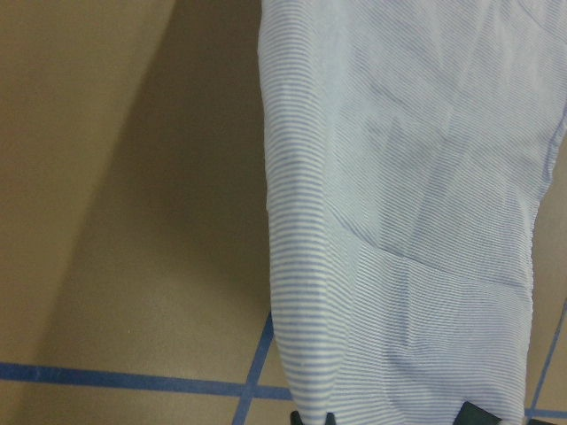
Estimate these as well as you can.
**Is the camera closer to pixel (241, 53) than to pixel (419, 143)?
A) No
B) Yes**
B

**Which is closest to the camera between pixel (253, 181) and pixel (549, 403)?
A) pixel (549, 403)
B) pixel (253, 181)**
B

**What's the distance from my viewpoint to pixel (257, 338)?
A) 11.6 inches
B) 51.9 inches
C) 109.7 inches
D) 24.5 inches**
A

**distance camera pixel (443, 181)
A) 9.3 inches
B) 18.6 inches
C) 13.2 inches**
C

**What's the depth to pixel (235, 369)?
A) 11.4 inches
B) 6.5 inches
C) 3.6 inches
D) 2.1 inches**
A

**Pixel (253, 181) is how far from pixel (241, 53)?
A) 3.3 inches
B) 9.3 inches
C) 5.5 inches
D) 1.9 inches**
A

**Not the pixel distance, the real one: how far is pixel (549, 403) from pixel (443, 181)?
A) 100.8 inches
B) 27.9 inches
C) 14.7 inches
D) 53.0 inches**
C

